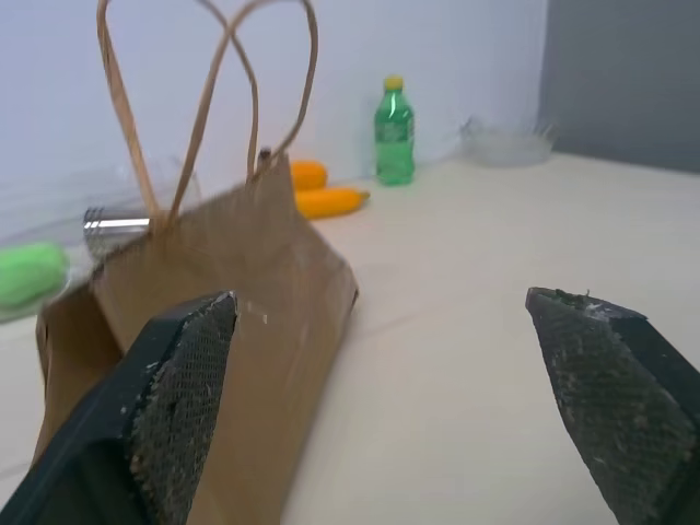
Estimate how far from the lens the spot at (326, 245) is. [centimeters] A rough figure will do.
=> It's roughly 32 centimeters from the lens.
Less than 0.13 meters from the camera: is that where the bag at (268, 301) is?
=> No.
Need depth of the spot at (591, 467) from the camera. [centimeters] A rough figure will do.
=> It's roughly 8 centimeters from the lens.
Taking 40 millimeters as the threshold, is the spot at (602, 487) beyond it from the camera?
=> Yes.
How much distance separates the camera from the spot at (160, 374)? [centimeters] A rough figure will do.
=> The spot at (160, 374) sits about 6 centimeters away.
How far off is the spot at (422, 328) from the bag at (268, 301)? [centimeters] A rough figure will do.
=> Looks like 14 centimeters.
